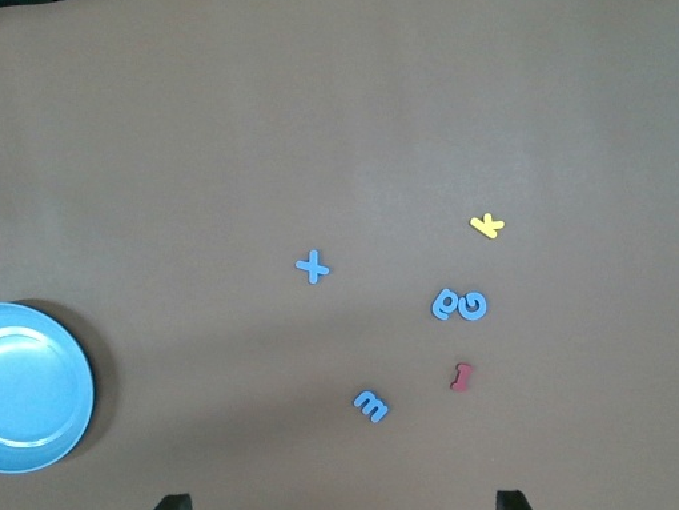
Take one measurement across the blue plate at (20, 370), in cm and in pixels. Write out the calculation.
True size ≈ 19.6 cm
Opposite edges: (21, 305), (21, 472)
Size in pixels = 472 − 305 = 167 px
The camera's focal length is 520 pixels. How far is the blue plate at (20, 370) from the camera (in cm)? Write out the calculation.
Distance from the camera = focal length × true size ÷ size in pixels = 520 × 19.6 ÷ 167 = 61.0 cm
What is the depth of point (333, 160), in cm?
57.3
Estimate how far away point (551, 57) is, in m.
0.559
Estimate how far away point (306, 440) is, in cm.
61.0
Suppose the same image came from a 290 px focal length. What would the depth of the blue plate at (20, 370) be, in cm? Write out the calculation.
Distance from the camera = focal length × true size ÷ size in pixels = 290 × 19.6 ÷ 167 = 34.0 cm
